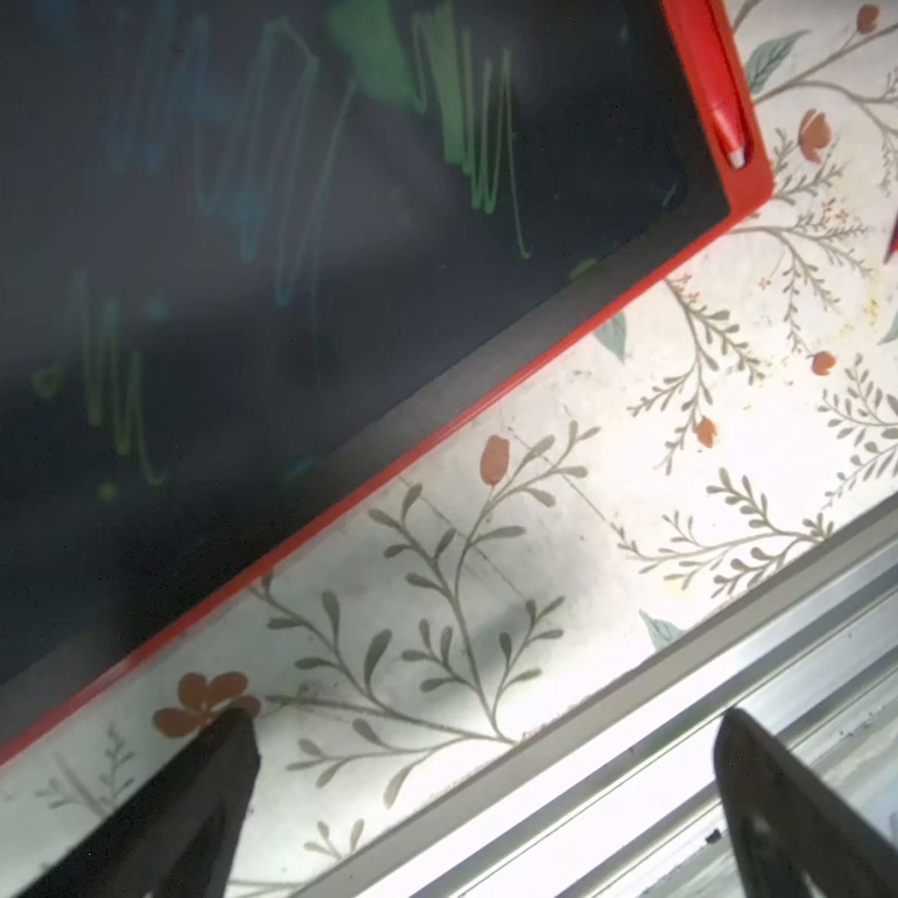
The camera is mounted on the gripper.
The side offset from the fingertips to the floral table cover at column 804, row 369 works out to 9.3 cm right.
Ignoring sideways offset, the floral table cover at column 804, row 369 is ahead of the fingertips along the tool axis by 7.6 cm.
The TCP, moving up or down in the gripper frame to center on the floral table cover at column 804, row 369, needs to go 4.2 cm up.
